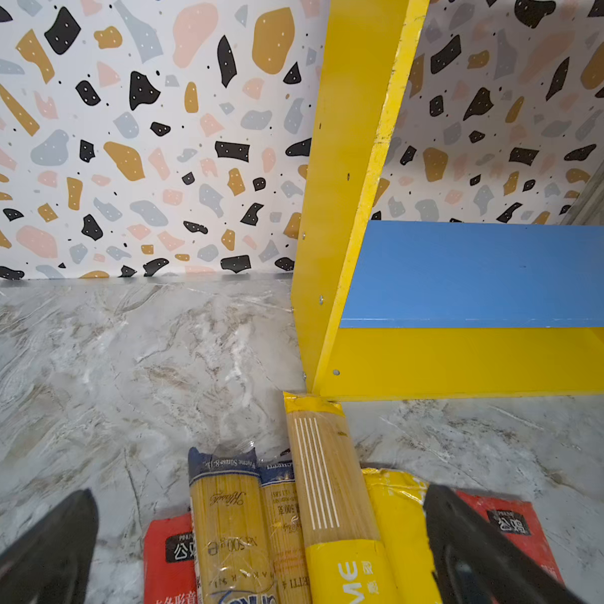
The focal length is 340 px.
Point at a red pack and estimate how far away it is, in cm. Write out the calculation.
Position in the image: (170, 544)
Edges: (144, 558), (194, 558)
Size in the image = 194 - 144 = 50 px
Physical size ≈ 4.5 cm
Depth = focal length * physical size / size in the image = 340 * 4.5 / 50 = 30.6 cm
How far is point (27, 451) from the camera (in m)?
0.385
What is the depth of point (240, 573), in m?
0.280
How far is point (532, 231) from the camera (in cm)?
51.0
